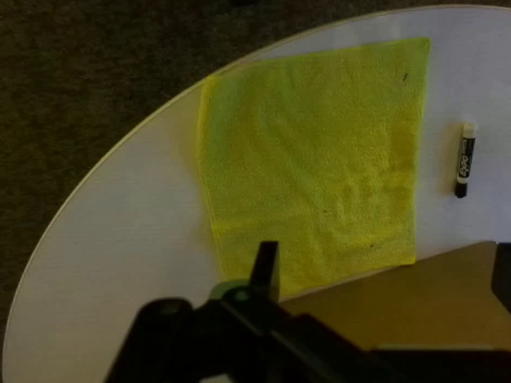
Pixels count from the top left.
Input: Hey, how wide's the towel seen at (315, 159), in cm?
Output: Approx. 30.7 cm.
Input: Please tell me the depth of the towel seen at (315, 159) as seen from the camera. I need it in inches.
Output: Approx. 21.5 in.
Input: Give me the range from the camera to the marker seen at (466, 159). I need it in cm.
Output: Approx. 60.5 cm.
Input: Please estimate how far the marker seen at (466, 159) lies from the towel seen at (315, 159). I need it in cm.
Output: Approx. 23.4 cm.
